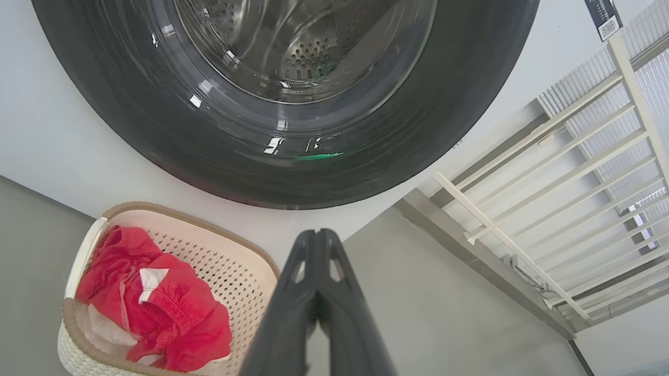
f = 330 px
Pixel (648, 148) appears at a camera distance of 1.504m.
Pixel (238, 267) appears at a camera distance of 0.532m.
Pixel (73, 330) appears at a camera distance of 0.291m.
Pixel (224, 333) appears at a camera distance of 0.433m.
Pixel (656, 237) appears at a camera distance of 1.848m.
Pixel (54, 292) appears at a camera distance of 0.392m.
